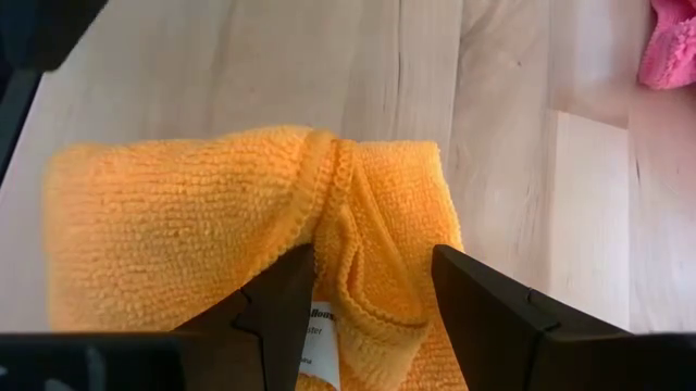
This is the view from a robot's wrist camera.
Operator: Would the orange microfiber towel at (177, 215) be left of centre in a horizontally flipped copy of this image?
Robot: no
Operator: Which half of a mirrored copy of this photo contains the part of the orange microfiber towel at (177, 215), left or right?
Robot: right
